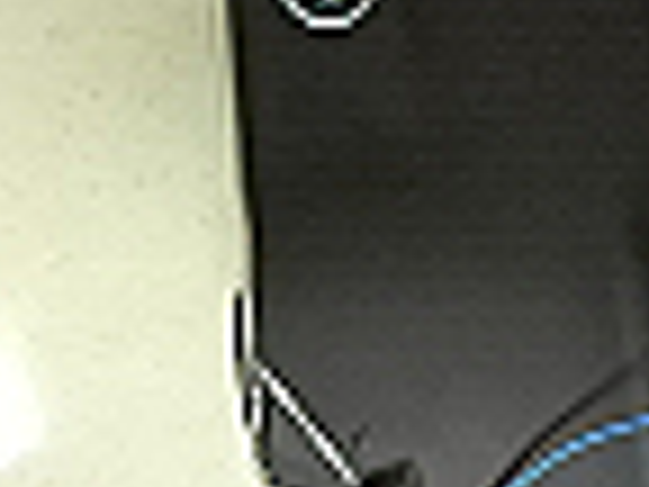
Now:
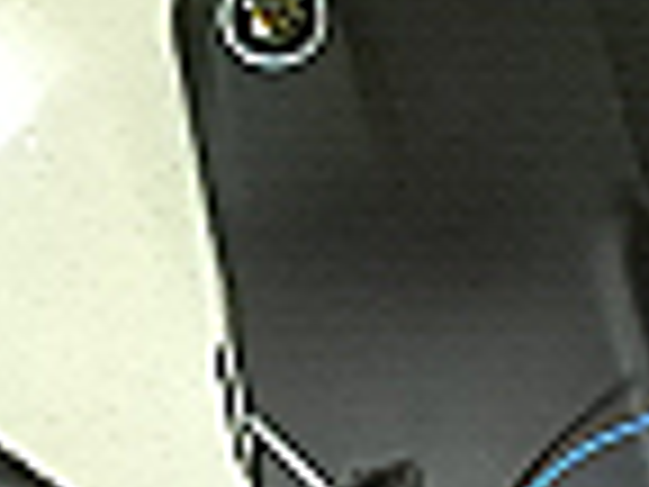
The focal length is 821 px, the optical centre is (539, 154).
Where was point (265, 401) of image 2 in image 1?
[275, 353]
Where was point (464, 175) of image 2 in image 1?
[496, 156]
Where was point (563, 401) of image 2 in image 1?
[566, 383]
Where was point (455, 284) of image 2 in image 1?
[475, 262]
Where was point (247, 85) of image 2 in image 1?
[294, 44]
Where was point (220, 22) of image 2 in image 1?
out of view
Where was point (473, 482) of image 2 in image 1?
[468, 458]
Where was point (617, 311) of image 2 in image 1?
[632, 307]
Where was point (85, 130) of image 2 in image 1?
[126, 70]
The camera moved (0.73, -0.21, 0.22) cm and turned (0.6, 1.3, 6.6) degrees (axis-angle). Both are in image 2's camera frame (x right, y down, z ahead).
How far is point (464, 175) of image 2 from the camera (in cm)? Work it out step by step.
Match in image 1: (496, 156)
Lens distortion: small
With the camera's turn undone = (496, 156) rotated by (-0.6, -1.3, -6.6) degrees = (478, 171)
Shift in x = 478 - 464 = 14 px
Pixels from centre = 478 - 539 = -61 px
Depth = (focal length · move right - pixels from centre · move ahead) / shift = (821 · 0.73 - (-61) · 0.22) / 14 = (599.33 - (-13.42)) / 14 = 612.75 / 14 = 43.8 cm
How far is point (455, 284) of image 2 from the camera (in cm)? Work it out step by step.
Match in image 1: (475, 262)
Lens distortion: small
With the camera's turn undone = (475, 262) rotated by (-0.6, -1.3, -6.6) degrees = (470, 279)
Shift in x = 470 - 455 = 15 px
Pixels from centre = 470 - 539 = -69 px
Depth = (focal length · move right - pixels from centre · move ahead) / shift = (821 · 0.73 - (-69) · 0.22) / 15 = (599.33 - (-15.18)) / 15 = 614.51 / 15 = 41.0 cm
